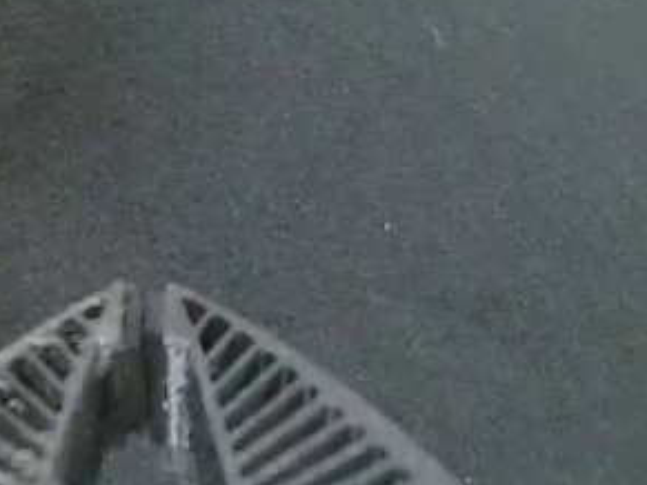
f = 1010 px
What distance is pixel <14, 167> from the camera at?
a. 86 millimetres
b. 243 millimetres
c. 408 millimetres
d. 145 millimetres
b. 243 millimetres
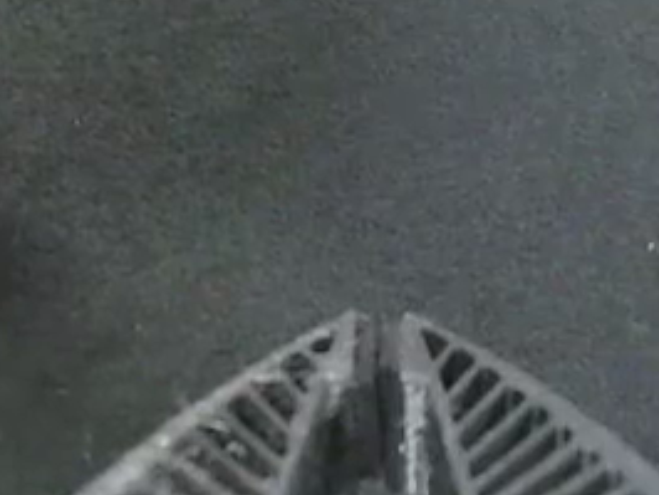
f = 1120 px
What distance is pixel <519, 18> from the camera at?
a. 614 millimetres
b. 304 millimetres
b. 304 millimetres
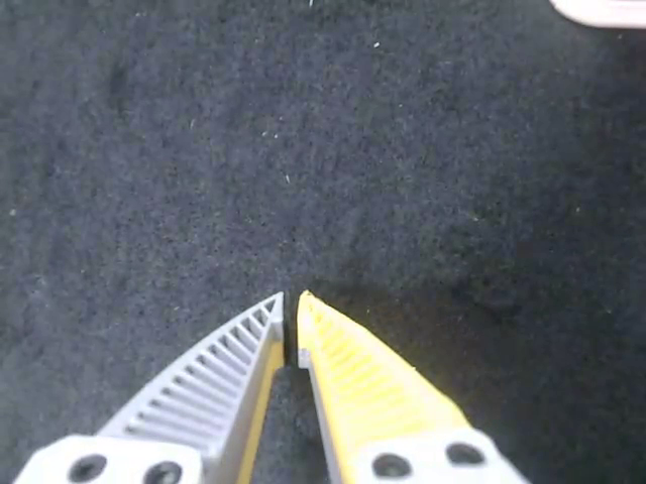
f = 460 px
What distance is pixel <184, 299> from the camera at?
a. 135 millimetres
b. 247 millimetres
a. 135 millimetres
